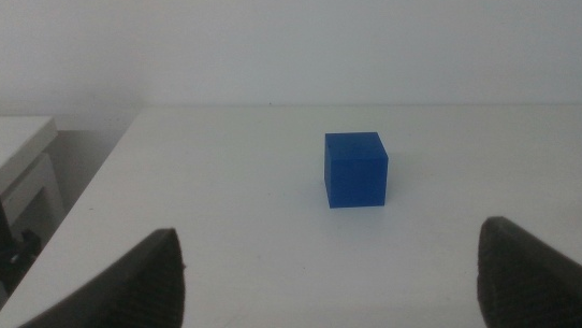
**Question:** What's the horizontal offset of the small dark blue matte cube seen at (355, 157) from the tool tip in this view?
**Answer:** right: 1.1 in

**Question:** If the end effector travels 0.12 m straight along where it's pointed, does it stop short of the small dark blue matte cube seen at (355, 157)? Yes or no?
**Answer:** yes

